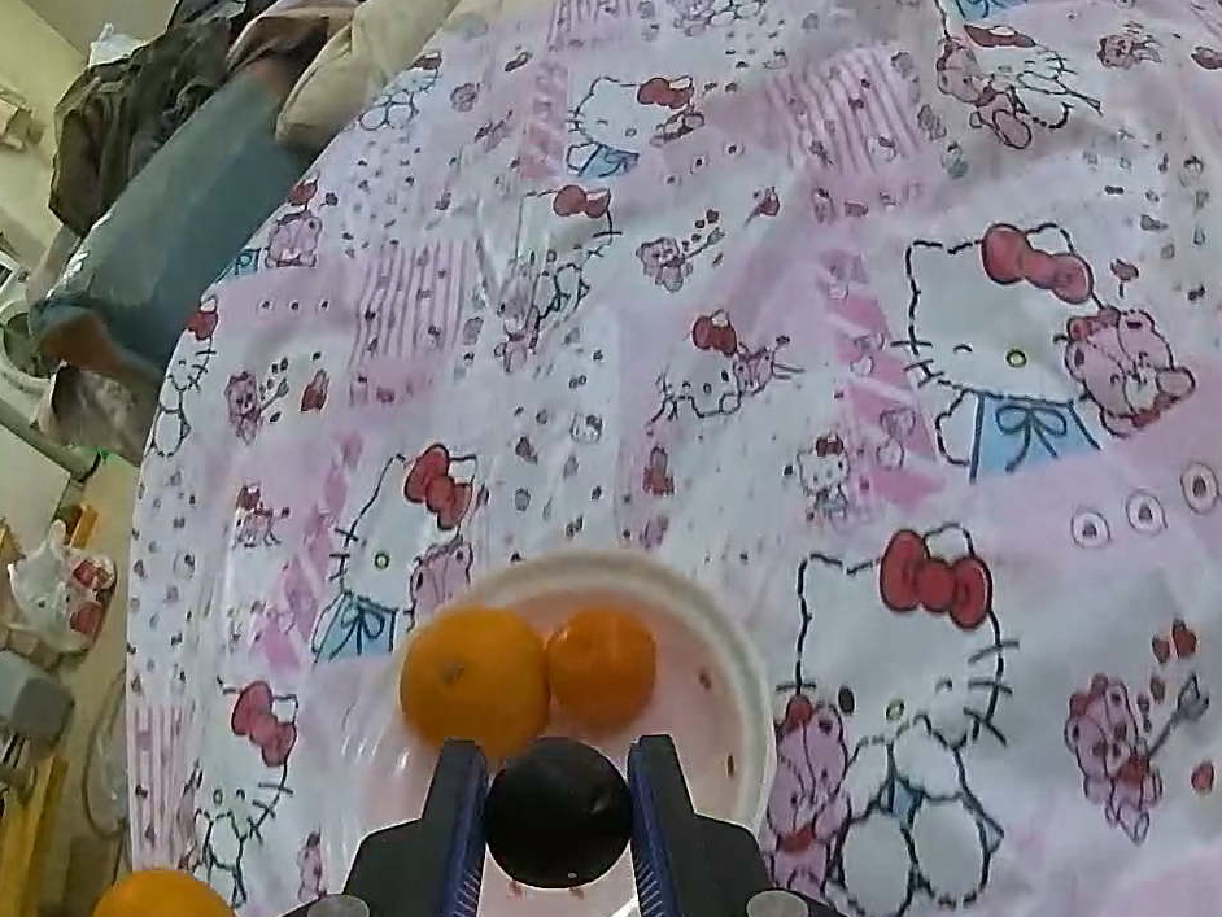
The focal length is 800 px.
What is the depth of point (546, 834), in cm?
11.0
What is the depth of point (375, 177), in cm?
59.9
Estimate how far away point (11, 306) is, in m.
2.204
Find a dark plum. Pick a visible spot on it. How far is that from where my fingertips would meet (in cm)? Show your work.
Where the fingertips would meet: pixel (564, 783), depth ~ 12.9 cm
Dark plum: pixel (559, 821), depth ~ 11.0 cm
Ahead = object depth - fingertip depth = 11.0 - 12.9 = -1.9 cm
Right of the fingertips ~ -0.1 cm
Down from the fingertips ~ 0.0 cm
Distance = sqrt(ahead**2 + right**2 + down**2) = sqrt((-1.9)**2 + (-0.1)**2 + 0.0**2) = 1.9 cm
